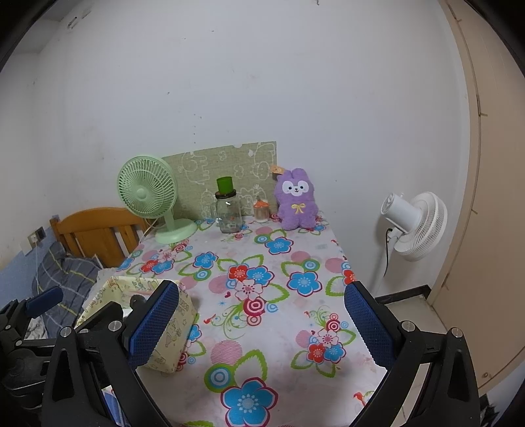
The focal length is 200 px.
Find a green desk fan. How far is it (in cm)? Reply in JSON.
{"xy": [146, 184], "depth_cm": 53.4}
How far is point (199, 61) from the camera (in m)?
0.545
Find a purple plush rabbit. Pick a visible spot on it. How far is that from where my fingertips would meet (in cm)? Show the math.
Where the fingertips would meet: pixel (262, 280), depth ≈ 12.9 cm
Purple plush rabbit: pixel (294, 189), depth ≈ 67.5 cm
Forward = object depth - fingertip depth = 67.5 - 12.9 = 54.6 cm
Right of the fingertips ≈ 11.3 cm
Down from the fingertips ≈ -15.9 cm
Distance = sqrt(forward^2 + right^2 + down^2) = sqrt(54.6^2 + 11.3^2 + (-15.9)^2) = 58.0 cm
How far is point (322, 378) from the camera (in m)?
0.240
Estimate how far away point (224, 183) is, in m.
0.637
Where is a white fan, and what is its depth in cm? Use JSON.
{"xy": [420, 221], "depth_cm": 58.4}
